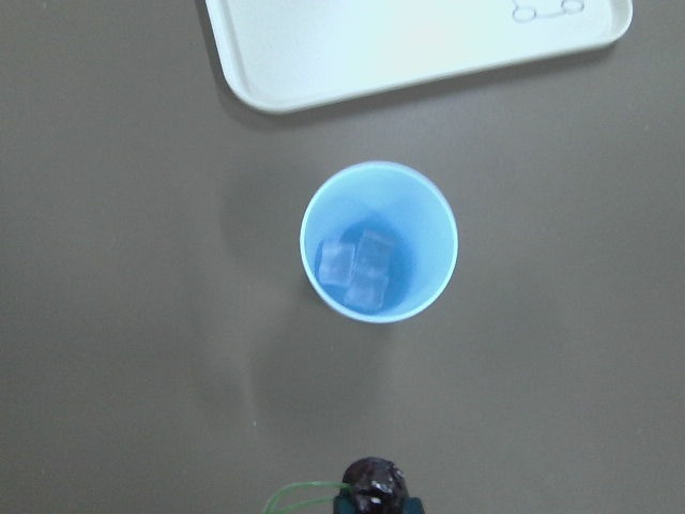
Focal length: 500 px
distance from camera to the point at (169,61), in cm?
Close to 33.5 cm.
I'd like the distance from the camera to the point at (428,342). Measure in cm.
It's roughly 31.8 cm from the lens.
which is nearer, the point at (445,32) or the point at (134,310)
Should be the point at (134,310).
Where along the depth axis is the point at (580,266), counting from the camera, in cm?
About 33.8 cm.
